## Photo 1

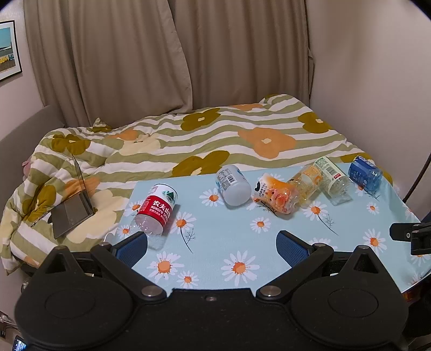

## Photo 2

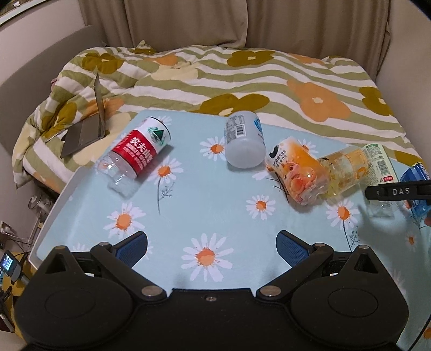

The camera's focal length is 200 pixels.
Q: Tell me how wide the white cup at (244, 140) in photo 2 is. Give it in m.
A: 0.057 meters
